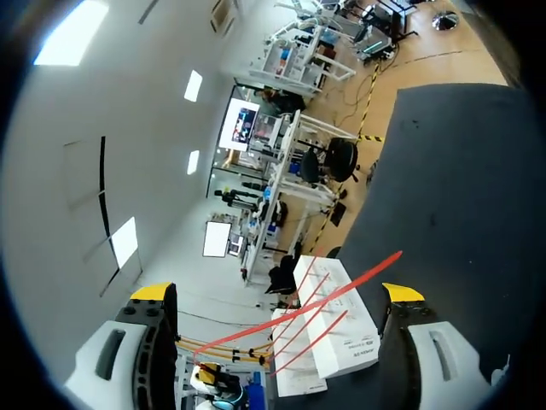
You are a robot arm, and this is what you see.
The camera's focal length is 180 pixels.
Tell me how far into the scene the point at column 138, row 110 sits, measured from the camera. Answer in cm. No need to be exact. The depth is 153 cm.
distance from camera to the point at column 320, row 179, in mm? Looks like 2545 mm.
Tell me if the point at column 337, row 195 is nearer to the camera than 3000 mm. Yes.
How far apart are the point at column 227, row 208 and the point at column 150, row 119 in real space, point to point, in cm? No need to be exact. Just about 425 cm.
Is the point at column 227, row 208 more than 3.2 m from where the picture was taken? Yes.
